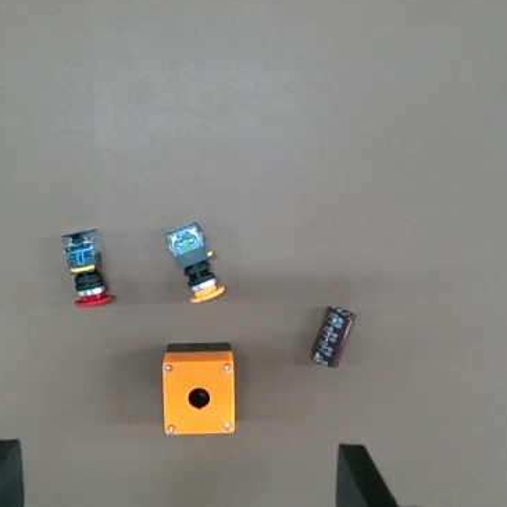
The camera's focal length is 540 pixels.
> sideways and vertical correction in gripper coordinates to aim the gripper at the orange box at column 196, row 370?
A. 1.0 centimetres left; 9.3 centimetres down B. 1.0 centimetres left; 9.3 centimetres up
A
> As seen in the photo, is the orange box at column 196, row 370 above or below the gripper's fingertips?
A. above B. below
A
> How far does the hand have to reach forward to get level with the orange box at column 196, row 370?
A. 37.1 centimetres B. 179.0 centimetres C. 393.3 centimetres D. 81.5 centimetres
A
